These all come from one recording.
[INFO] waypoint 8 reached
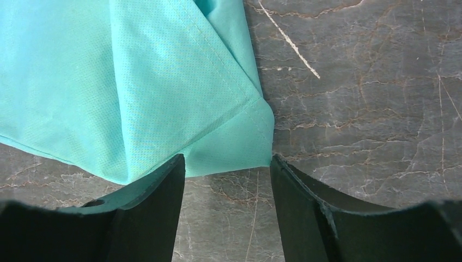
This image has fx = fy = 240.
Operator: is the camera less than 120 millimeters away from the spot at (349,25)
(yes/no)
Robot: No
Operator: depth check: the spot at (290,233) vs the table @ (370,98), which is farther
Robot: The table @ (370,98)
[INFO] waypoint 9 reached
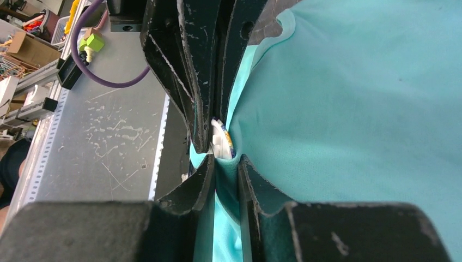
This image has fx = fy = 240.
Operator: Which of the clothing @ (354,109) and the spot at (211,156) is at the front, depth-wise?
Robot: The spot at (211,156)
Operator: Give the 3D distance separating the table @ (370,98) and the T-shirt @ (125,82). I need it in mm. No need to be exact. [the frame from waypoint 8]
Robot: 162 millimeters
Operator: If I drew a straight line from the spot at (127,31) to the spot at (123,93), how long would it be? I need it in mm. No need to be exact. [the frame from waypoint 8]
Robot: 39 millimeters
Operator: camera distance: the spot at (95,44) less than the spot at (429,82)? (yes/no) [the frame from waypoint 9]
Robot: No
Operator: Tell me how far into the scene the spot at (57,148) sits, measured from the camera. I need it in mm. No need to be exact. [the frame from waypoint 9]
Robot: 494 millimeters
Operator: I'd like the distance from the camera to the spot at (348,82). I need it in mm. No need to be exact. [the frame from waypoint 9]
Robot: 216 millimeters
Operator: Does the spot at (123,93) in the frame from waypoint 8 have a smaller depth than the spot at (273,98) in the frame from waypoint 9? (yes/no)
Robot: Yes
